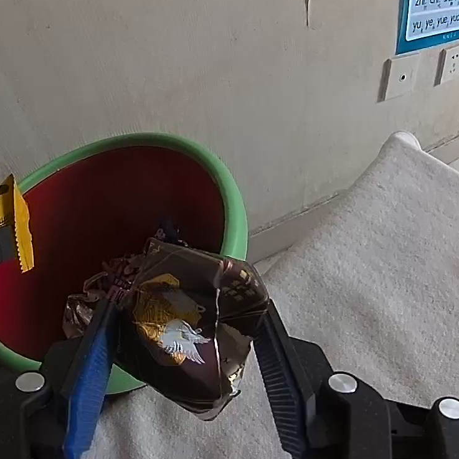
For my lab report, what is the width of the brown wrapper at <195, 307>? No need to be exact. Use a full sentence.
From the image, the width of the brown wrapper at <195, 307> is estimated at 39 mm.
the depth at the brown wrapper at <195, 307>? No need to be exact. Use a full sentence.
Looking through the camera, the brown wrapper at <195, 307> is about 108 mm away.
